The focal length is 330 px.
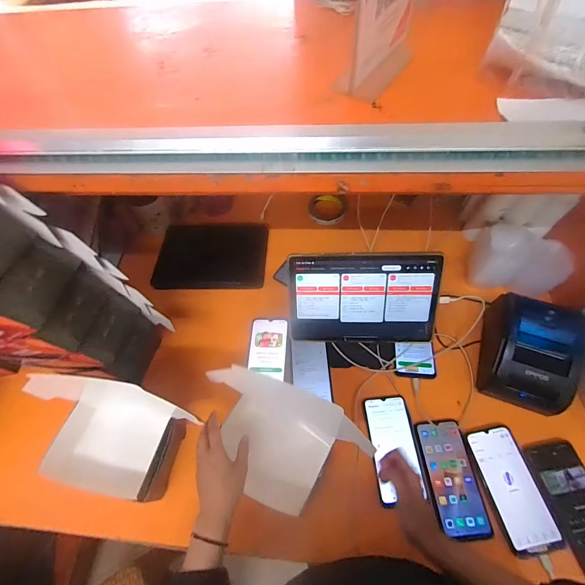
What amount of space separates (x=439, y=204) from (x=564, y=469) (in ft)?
1.830

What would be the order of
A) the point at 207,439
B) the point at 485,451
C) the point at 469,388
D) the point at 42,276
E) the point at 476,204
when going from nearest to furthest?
1. the point at 42,276
2. the point at 207,439
3. the point at 485,451
4. the point at 469,388
5. the point at 476,204

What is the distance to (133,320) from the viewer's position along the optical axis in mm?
571

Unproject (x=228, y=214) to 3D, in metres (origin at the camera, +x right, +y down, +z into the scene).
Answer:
(-0.173, -0.211, 0.879)

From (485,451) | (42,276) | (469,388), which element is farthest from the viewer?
(469,388)

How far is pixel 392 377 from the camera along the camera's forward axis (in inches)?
24.41

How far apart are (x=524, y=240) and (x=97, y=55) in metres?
0.971

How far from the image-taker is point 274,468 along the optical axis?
55.9 centimetres

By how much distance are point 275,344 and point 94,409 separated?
0.343 m

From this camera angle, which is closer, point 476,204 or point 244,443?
point 244,443

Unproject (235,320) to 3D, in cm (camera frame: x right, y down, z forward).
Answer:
(-12.7, 6.3, 72.8)

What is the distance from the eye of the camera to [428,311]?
0.565 m

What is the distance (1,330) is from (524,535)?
0.789 meters

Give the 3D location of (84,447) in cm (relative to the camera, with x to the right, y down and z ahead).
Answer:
(-35.8, 26.7, 56.1)

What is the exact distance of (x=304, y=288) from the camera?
57.0 cm

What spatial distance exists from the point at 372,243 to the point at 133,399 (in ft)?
1.942

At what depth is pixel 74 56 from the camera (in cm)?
69.5

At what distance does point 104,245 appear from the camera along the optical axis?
2.531 feet

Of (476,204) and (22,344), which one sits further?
(476,204)

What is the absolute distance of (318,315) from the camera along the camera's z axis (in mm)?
587

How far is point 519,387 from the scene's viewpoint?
1.850 feet

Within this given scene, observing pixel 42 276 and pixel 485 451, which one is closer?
pixel 42 276

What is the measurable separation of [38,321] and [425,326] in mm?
581
